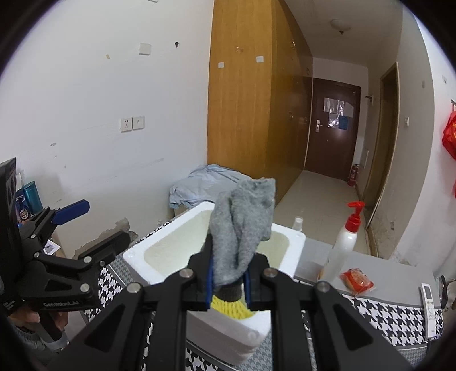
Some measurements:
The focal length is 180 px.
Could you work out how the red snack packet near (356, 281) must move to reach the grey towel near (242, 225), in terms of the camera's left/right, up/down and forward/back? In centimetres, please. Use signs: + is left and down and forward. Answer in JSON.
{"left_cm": 27.9, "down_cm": -17.6, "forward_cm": -17.3}
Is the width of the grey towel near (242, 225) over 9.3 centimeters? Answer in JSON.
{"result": false}
